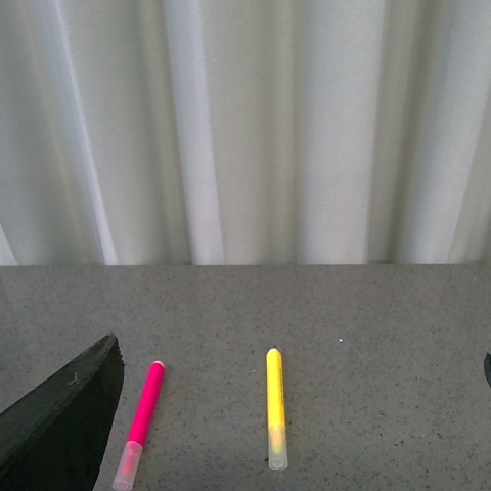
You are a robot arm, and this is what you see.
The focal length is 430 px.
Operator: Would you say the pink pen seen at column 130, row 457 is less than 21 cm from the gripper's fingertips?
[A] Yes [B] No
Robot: B
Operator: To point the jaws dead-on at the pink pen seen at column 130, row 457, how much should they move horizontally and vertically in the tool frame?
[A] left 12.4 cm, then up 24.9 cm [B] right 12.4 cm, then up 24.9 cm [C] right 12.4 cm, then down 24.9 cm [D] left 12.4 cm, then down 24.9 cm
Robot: D
